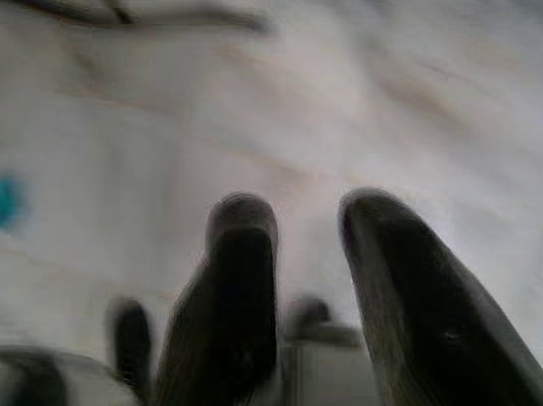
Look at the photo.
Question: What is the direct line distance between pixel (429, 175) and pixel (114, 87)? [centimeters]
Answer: 58.4 cm

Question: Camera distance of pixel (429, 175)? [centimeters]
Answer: 61.4 cm

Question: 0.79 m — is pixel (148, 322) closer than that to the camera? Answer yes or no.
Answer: Yes

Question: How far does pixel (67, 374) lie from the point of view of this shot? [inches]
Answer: 14.9 in

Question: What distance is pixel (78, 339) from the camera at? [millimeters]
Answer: 636 mm

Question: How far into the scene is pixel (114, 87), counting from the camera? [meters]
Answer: 0.771 m

